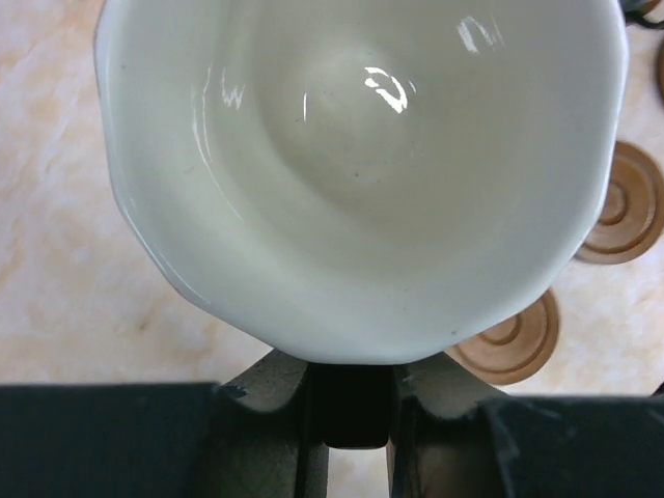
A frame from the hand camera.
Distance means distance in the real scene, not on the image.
* **the spot at (259, 278) → the spot at (395, 242) length:** 0.028 meters
* **nearer to lens (the spot at (600, 296) / the spot at (221, 408)):** the spot at (221, 408)
* **est. distance the spot at (230, 358) to the spot at (26, 53):** 0.328 meters
* **distance between the spot at (303, 251) and the spot at (221, 408):** 0.048 meters
* **depth order the spot at (259, 278) vs the spot at (26, 53) - farther:** the spot at (26, 53)
* **sensor-to-spot at (395, 242) distance:** 0.091 meters
* **the spot at (303, 251) depth estimate:** 0.088 meters
